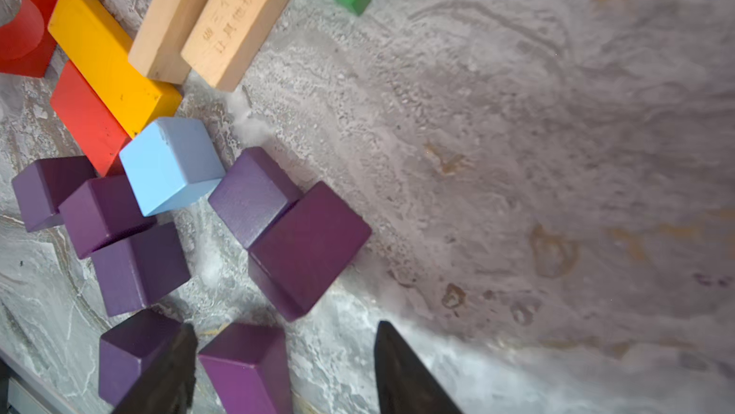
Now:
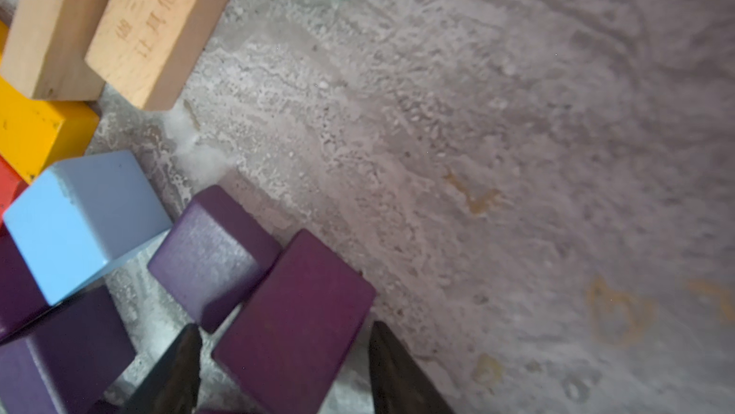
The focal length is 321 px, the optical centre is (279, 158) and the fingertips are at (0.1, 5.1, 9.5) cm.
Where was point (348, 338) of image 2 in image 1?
[346, 257]
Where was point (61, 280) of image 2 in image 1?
[154, 198]
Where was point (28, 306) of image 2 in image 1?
[127, 221]
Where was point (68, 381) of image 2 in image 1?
[146, 277]
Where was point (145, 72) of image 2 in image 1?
[219, 62]
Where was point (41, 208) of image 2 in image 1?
[146, 146]
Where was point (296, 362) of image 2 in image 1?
[307, 266]
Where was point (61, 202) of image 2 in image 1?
[160, 143]
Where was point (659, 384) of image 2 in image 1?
[586, 312]
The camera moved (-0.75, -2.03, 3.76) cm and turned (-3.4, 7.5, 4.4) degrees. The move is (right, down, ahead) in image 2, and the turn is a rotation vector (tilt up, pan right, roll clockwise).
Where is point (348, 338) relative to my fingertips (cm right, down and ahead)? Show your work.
Match in image 1: (346, 257)
Lens distortion: small
With the camera's turn undone = (346, 257) rotated by (3.4, -7.5, -4.4) degrees = (309, 231)
Parallax in y = 231 - 338 = -107 px
Pixels from centre = 231 - 158 = 73 px
Depth = (focal length * move down - pixels from centre * move ahead) / parallax = (321 * (-2.03) - 73 * 3.76) / (-107) = (-651.63 - 274.48) / (-107) = -926.11 / (-107) = 8.7 cm
Right of the camera ≈ 1.9 cm
Down from the camera ≈ 4.5 cm
Offset = (right, down, depth) - fingertips = (1.9, 4.5, 8.7) - (0.1, 5.1, 9.5) = (1.8, -0.6, -0.8) cm
Between the fingers? yes
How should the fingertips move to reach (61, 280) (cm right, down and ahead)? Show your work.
Match in image 1: (154, 198)
Lens distortion: small
With the camera's turn undone = (154, 198) rotated by (3.4, -7.5, -4.4) degrees = (107, 192)
Parallax in y = 192 - 280 = -88 px
Pixels from centre = 192 - 158 = 34 px
Depth = (focal length * move down - pixels from centre * move ahead) / parallax = (321 * (-2.03) - 34 * 3.76) / (-88) = (-651.63 - 127.84) / (-88) = -779.47 / (-88) = 8.9 cm
Right of the camera ≈ -6.0 cm
Down from the camera ≈ 3.1 cm
Offset = (right, down, depth) - fingertips = (-6.0, 3.1, 8.9) - (0.1, 5.1, 9.5) = (-6.1, -2.0, -0.6) cm
Between the fingers? no
